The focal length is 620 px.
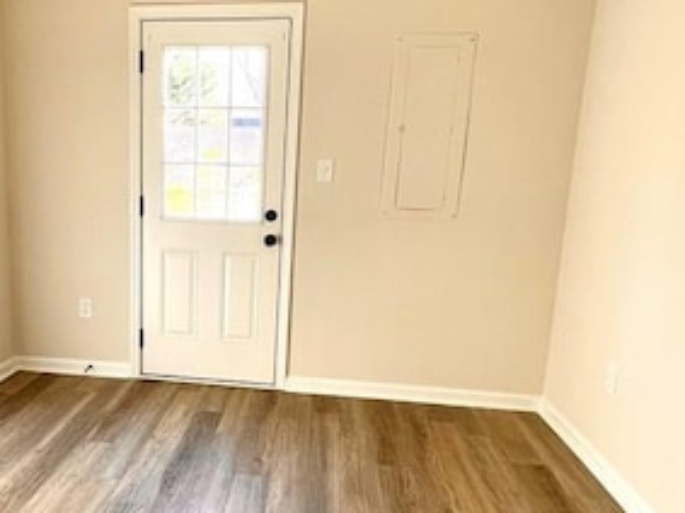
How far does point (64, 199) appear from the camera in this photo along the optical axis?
3515 millimetres

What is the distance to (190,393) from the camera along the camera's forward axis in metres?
3.53

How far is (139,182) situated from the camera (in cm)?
350

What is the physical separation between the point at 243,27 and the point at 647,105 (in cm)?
196

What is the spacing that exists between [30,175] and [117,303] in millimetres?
937

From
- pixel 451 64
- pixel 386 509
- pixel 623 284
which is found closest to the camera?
pixel 386 509

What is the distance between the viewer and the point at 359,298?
365 cm

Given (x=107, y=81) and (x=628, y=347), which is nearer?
(x=628, y=347)

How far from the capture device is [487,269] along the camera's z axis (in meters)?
3.66

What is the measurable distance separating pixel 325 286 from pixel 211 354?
813 millimetres

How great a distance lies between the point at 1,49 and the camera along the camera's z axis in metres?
3.35

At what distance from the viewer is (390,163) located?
140 inches

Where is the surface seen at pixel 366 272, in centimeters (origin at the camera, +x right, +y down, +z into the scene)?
(9, 10, 363)

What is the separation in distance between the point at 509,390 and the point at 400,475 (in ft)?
3.97

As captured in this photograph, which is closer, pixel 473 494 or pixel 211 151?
pixel 473 494

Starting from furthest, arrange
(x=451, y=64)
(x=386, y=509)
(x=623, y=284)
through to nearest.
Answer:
(x=451, y=64), (x=623, y=284), (x=386, y=509)

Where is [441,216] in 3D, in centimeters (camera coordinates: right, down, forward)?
(49, -21, 361)

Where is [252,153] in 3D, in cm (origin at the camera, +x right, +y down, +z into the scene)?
(-54, -57, 351)

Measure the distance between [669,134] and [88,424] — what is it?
2.85 m

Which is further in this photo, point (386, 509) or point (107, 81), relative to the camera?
point (107, 81)

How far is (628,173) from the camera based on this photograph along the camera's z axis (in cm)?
302

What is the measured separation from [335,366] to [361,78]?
5.33ft

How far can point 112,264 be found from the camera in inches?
141
